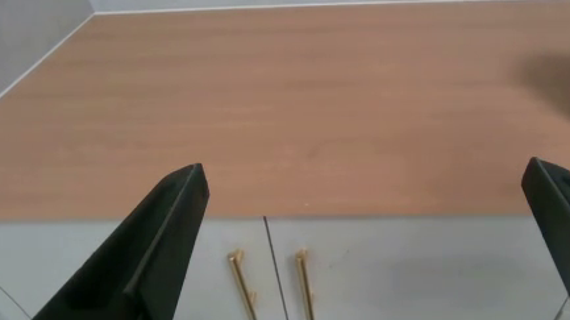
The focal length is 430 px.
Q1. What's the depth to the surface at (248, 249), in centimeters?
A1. 52.0 centimeters or so.

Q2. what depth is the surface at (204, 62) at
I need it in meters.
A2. The depth is 0.758 meters.

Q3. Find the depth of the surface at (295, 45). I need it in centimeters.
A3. It's about 78.0 centimeters away.

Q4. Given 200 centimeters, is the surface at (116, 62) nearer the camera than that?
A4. Yep.

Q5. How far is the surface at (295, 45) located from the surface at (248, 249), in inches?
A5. My estimate is 16.2 inches.

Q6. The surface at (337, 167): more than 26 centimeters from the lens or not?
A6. Yep.

